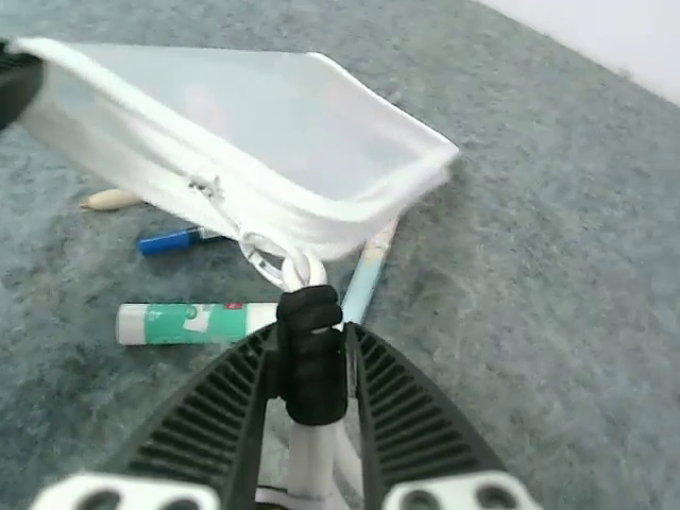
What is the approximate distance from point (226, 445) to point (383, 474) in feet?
0.096

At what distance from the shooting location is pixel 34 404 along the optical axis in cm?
21.9

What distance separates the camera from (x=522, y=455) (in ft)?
0.772

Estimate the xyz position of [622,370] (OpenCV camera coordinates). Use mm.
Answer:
(150, 63, 266)

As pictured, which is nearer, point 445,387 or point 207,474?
point 207,474

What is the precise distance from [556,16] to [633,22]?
0.058 m

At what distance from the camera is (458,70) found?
38.3 centimetres

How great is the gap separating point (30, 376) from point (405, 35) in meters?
0.354

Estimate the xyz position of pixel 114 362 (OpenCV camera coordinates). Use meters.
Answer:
(-0.114, 0.052, 0.232)

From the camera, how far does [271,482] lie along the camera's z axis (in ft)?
0.699

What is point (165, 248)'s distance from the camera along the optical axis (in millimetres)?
258

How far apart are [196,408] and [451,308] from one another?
0.193 metres

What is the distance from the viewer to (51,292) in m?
0.246

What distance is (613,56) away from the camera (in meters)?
0.394

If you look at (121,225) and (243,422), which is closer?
(243,422)

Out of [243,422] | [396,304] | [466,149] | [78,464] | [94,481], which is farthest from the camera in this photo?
[466,149]

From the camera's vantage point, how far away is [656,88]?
395 mm

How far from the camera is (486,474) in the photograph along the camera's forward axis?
8.0cm

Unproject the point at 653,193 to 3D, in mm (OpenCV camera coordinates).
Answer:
(218, -44, 345)

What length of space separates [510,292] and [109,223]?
0.231 metres

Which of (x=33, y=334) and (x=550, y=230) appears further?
(x=550, y=230)

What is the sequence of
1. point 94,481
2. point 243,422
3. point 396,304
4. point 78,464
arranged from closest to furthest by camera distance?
point 94,481
point 243,422
point 78,464
point 396,304

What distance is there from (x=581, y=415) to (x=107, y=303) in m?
0.251
